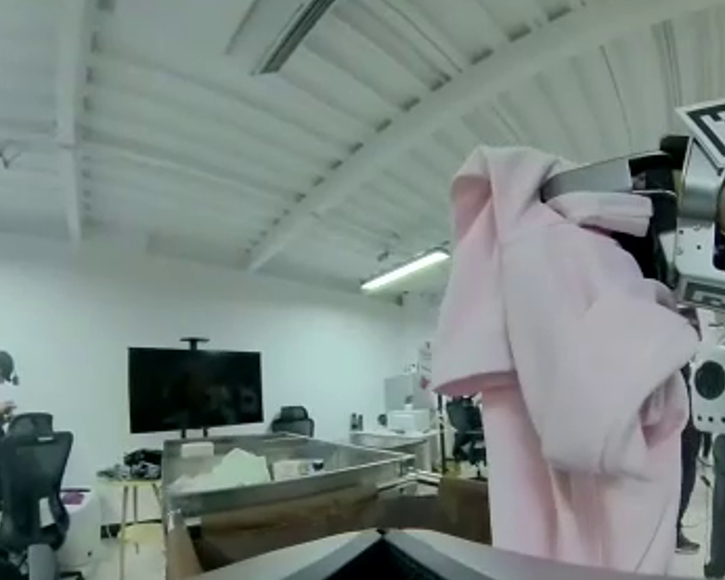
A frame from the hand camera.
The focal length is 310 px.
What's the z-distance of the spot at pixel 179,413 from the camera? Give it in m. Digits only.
2.31
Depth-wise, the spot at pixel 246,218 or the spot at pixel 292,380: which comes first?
spot at pixel 246,218
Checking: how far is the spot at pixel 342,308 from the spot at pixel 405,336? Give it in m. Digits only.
1.27
